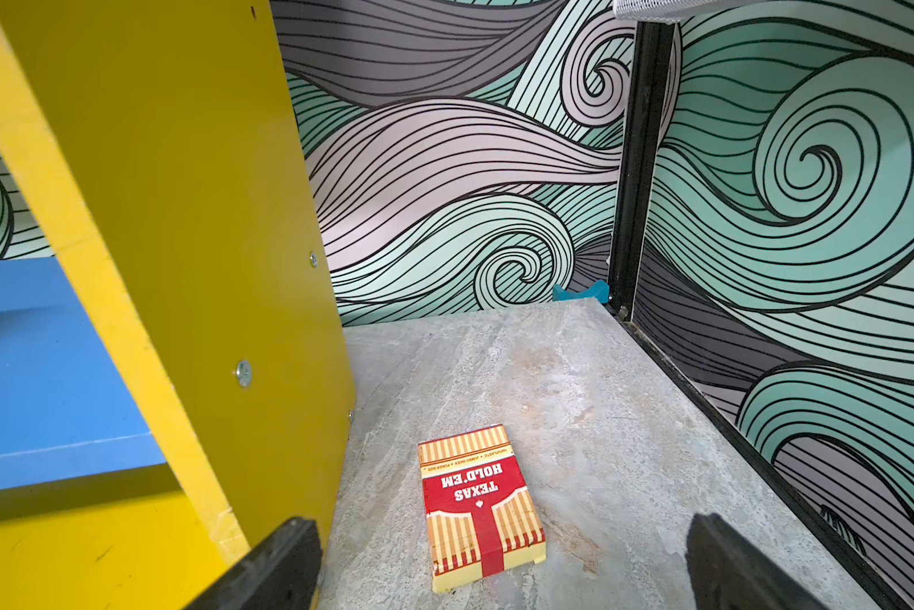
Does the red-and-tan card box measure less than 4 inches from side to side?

Yep

